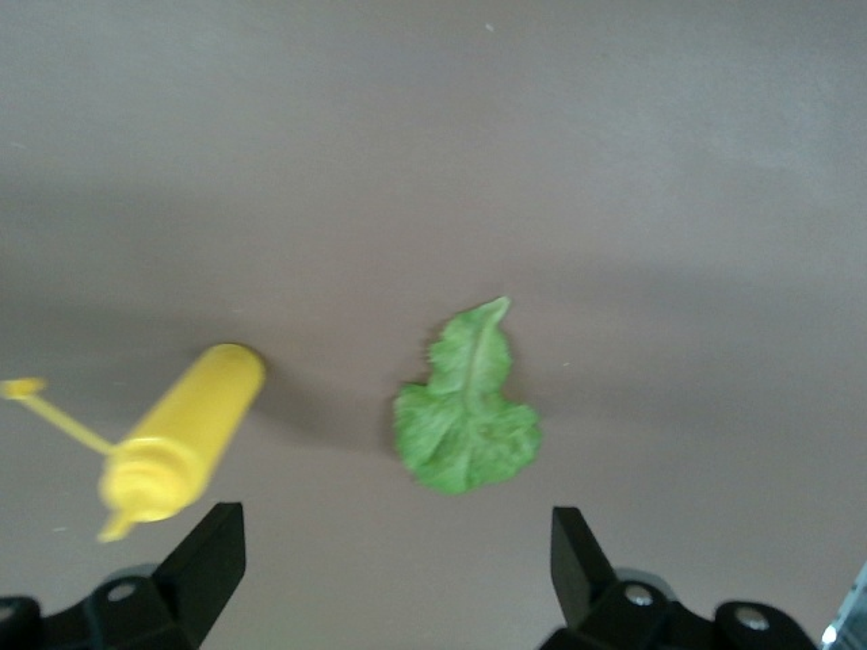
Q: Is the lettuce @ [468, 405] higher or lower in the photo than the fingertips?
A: higher
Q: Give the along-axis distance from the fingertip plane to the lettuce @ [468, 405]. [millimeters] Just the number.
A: 243
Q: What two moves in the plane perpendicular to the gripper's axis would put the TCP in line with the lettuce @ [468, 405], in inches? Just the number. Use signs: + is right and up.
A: 1.5, -1.2
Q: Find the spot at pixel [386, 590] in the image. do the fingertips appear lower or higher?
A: higher
